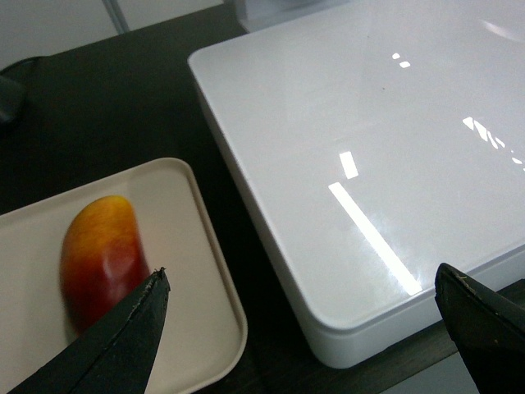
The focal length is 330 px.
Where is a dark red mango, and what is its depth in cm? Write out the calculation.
Position in the image: (102, 259)
Endpoints: (60, 273), (142, 253)
Size in pixels = sqrt((142 - 60)^2 + (273 - 253)^2) = 84 px
Actual size: about 5.7 cm
Distance = focal length * actual size / size in pixels = 330 * 5.7 / 84 = 22.4 cm
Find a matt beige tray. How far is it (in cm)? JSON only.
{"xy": [201, 271], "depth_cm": 27.0}
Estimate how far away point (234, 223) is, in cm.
29.7
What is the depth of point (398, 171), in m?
0.212
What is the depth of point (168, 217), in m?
0.306
